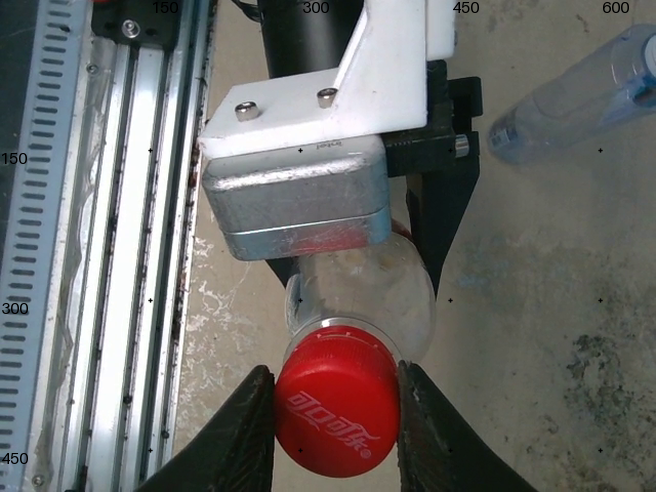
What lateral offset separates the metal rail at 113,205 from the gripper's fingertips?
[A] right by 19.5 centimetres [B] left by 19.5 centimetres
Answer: B
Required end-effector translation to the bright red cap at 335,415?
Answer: Right by 0.0 centimetres, then down by 0.2 centimetres, then back by 0.8 centimetres
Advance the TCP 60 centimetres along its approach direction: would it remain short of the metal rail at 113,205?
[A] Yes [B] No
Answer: B
